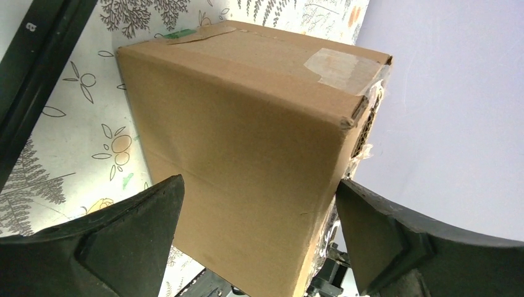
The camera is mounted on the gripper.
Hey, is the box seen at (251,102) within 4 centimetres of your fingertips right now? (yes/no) No.
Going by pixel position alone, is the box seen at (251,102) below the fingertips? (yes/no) No.
